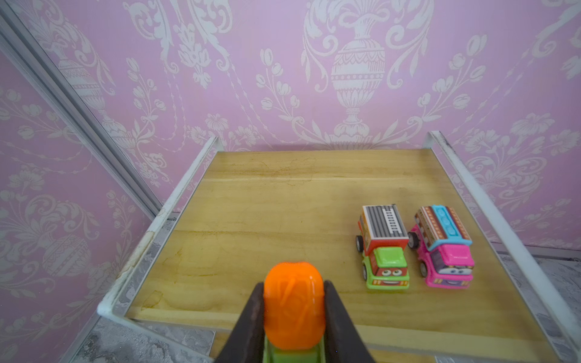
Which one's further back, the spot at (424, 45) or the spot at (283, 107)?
The spot at (283, 107)
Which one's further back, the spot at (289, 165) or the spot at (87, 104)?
The spot at (87, 104)
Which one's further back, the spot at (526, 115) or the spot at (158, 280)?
The spot at (526, 115)
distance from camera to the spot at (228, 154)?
29.3 cm
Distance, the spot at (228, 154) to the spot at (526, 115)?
46.7 cm
